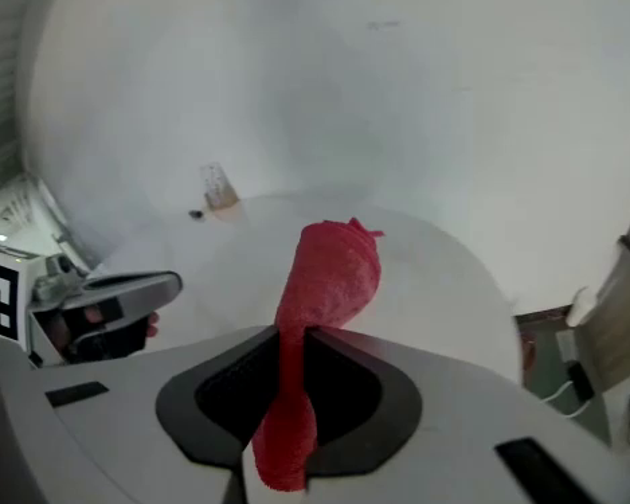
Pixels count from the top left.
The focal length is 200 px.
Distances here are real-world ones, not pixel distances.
Determine the distance from the point at 293,149 to the point at 394,100. No need to be exact.

25 cm

How far off is the point at 400,122 from the point at 367,286? No need to be exact.

39 cm

What distance is the point at 466,136 from the camera at? No need to be exact.

34 cm

Depth reading at the point at 367,286? No need to be exact.

13 cm

Please report the distance between the lens and the point at 394,100. No need to be exact.

33 cm

Estimate the camera's range to the point at 400,122. No need to be exact.

36 cm

